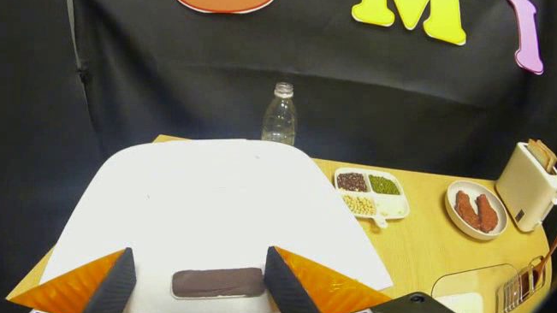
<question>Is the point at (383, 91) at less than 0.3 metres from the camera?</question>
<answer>Nope</answer>
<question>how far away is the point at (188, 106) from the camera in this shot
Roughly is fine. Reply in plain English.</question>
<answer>The point at (188, 106) has a depth from the camera of 0.65 metres.</answer>
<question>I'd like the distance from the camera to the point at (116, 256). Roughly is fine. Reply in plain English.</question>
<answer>From where the picture was taken, the point at (116, 256) is about 0.13 metres away.</answer>
